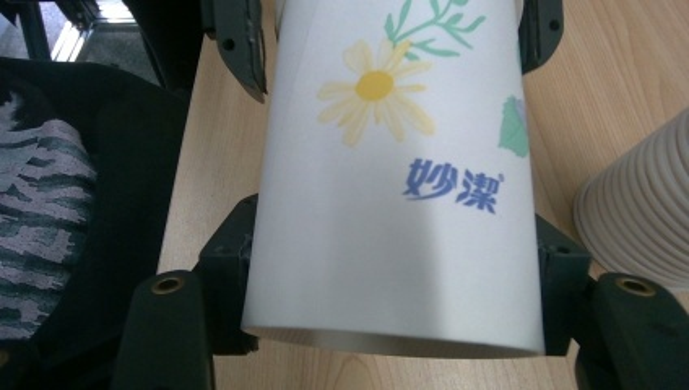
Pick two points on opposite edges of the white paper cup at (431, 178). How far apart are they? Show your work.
Actual size ≈ 5.1 cm
Edge pixels: (262, 178), (530, 178)
Size in pixels = 530 - 262 = 268 px
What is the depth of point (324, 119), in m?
0.06
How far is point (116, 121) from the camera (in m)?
0.28
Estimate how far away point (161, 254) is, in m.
0.19
